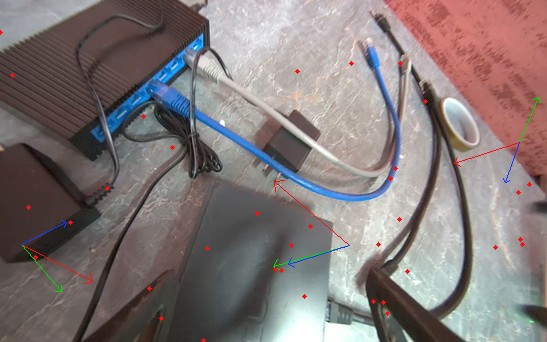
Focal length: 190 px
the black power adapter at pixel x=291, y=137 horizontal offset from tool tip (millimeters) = right 20
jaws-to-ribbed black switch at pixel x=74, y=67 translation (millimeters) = left 126; up 87; forward 79
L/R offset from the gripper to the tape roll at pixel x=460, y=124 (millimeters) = right 328
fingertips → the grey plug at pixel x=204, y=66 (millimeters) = 162
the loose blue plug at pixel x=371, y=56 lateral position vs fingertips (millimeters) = right 156
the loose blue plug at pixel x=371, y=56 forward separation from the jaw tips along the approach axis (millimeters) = 270
